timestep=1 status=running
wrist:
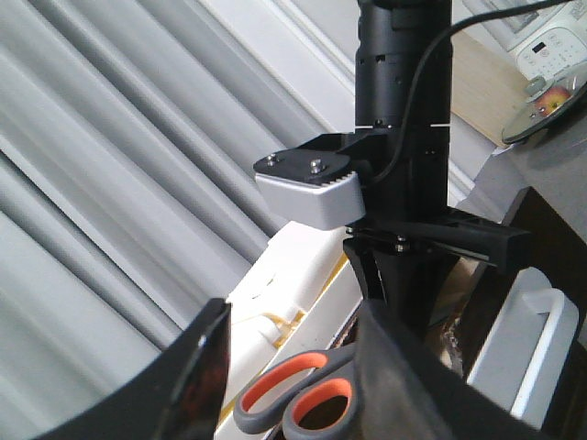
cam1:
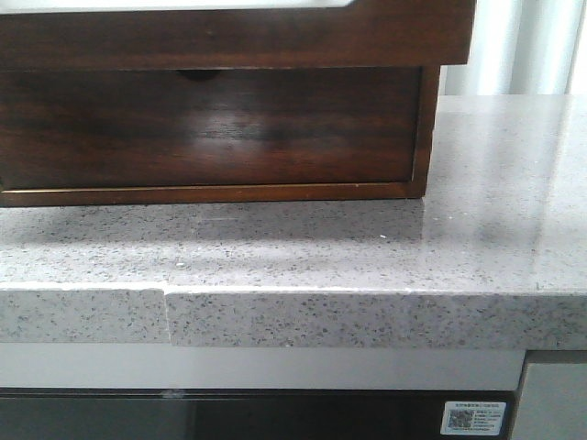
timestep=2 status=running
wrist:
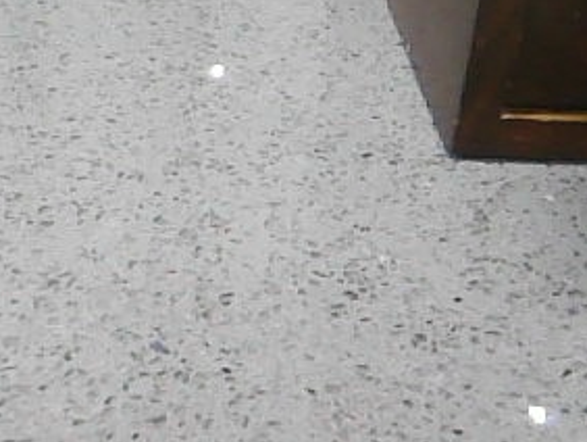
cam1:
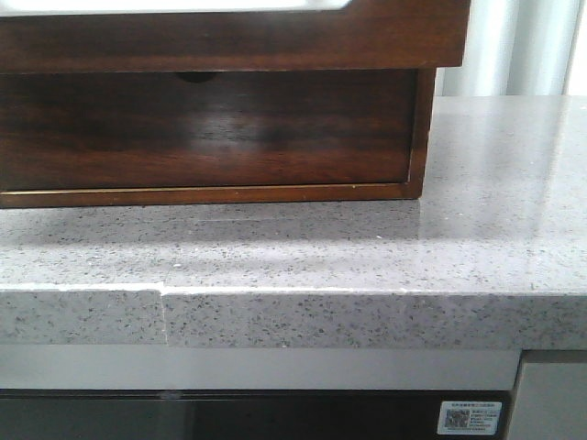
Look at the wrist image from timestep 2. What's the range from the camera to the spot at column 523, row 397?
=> Approximately 20.4 centimetres.
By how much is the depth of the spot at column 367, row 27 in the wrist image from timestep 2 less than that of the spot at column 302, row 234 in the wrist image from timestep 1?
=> 8.5 centimetres.
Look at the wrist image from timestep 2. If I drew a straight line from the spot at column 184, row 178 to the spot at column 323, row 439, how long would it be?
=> Approximately 9.4 centimetres.
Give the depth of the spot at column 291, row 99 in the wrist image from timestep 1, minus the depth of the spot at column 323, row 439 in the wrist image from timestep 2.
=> 91.3 centimetres.
